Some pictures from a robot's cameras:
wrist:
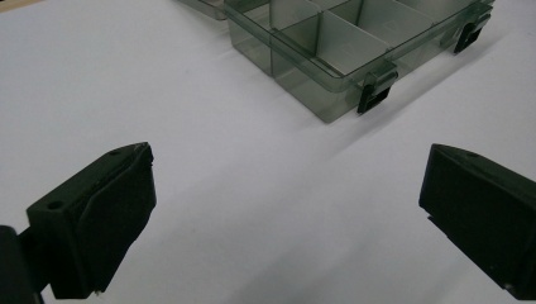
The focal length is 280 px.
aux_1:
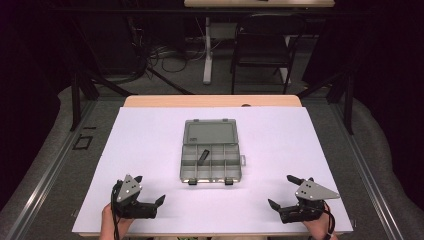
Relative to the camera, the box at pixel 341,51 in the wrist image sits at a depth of 0.208m.
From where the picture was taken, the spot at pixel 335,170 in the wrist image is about 0.170m away.
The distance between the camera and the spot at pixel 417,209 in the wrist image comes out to 0.154m.
